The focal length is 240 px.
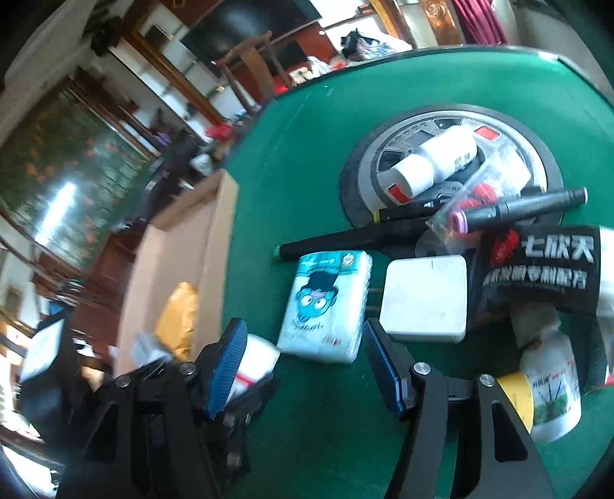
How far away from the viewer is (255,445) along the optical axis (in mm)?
141

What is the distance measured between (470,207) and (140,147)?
143.39 inches

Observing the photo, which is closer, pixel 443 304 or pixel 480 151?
pixel 443 304

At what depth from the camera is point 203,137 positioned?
8.260 ft

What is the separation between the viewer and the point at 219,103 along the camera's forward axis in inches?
87.79

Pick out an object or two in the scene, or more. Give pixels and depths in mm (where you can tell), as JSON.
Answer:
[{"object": "white charger", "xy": [426, 298], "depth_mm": 114}, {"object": "black-labelled packet", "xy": [541, 269]}, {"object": "yellow-capped bottle", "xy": [549, 392]}, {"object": "light blue tissue pack", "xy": [326, 305], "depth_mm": 152}]

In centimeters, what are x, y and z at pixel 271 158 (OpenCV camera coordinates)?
(-5.3, -16.3, 35.3)

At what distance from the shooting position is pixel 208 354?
84 millimetres

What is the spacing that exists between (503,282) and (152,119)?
3891 mm

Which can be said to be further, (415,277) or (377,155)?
(377,155)

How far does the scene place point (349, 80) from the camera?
0.385 meters

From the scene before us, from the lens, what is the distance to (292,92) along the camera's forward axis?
0.521 m

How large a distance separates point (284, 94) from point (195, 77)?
240.2cm

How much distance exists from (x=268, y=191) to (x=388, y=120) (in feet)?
0.608

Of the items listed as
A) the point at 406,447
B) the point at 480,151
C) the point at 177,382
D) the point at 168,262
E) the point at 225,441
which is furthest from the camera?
the point at 168,262

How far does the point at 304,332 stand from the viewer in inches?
5.91

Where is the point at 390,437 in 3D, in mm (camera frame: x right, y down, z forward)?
(51, 105, 104)

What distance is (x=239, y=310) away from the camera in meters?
0.221
